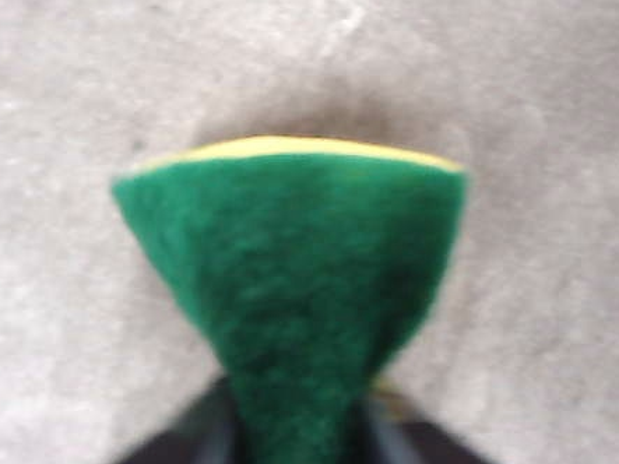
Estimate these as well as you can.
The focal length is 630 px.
Taking depth into account, the spot at pixel (x=313, y=278) and the spot at pixel (x=495, y=35) are 6.6cm apart.
Taking depth into account, the spot at pixel (x=18, y=30) and the spot at pixel (x=222, y=112) are 4.7cm apart.
Taking depth into account, the spot at pixel (x=171, y=222) and the spot at pixel (x=477, y=176) are 6.5cm apart.
The distance from the camera to the spot at pixel (x=477, y=176) is 13.6cm.
The distance between the lens and the spot at pixel (x=171, y=222) is 11.9cm.
